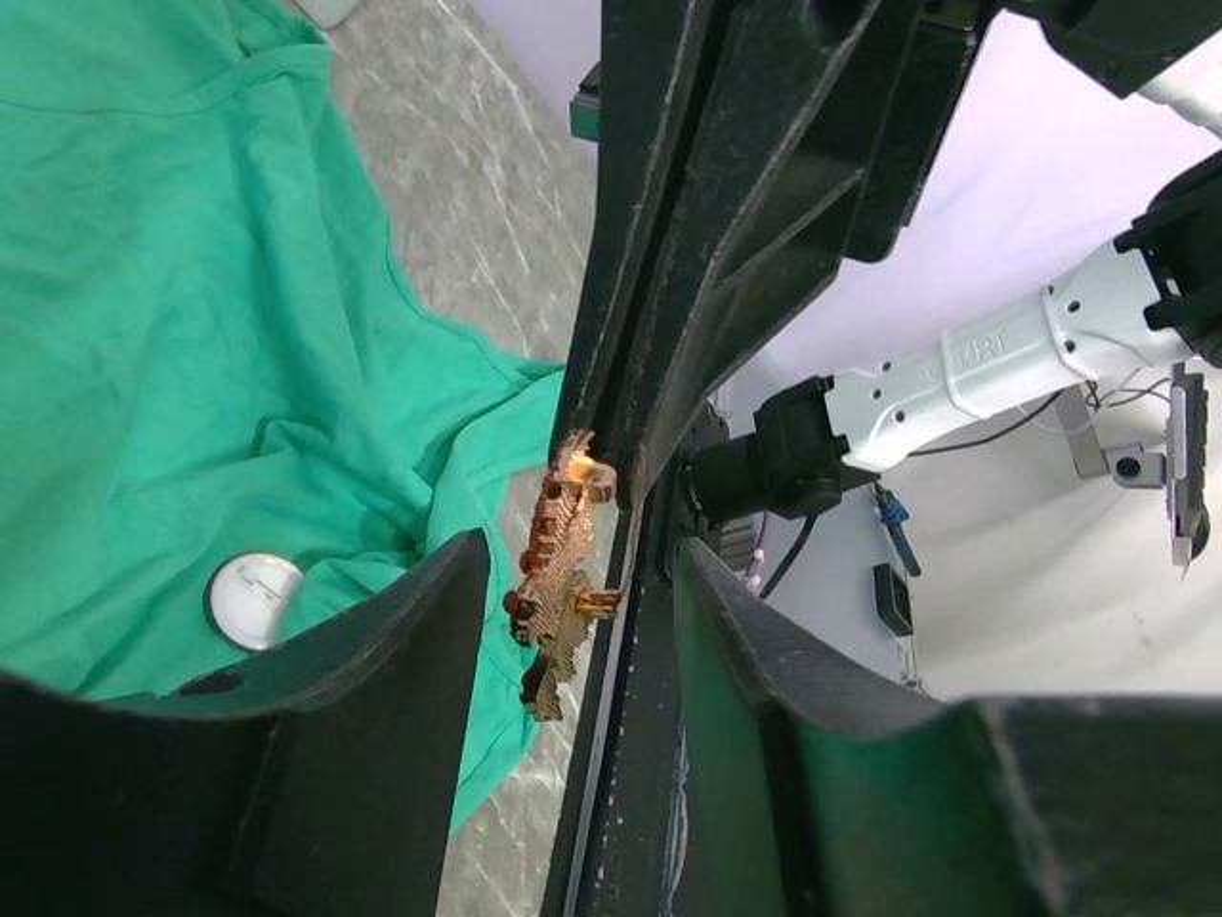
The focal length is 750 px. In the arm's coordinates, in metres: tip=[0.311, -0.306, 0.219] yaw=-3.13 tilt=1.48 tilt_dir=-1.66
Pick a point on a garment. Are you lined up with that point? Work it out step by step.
Garment: at (231, 381)
Spot straight below the gripper: (164, 703)
Error right in the image ≈ -0.013 m, ignoring height (the point only appears right of the landing spot because of the viewpoint)
Error up in the image ≈ 0.134 m
Image right, in the arm's axes = (cos(yaw), sin(yaw)) = (cos(-3.13), sin(-3.13)) = (-1.000, -0.012)
Image up, in the arm's axes = (-sin(yaw), cos(yaw)) = (0.012, -1.000)
Move = error right × image right + error up × image up = -0.013 × (-1.000, -0.012) + 0.134 × (0.012, -1.000) = (0.015, -0.134) m
Target = tip + move = (0.311, -0.306) + (0.015, -0.134) = (0.326, -0.440) m
Distance to move = √(0.015² + (-0.134)²) = 0.135 m
Lined up (within 0.02 m)? 0.135 ≥ 0.02, so no
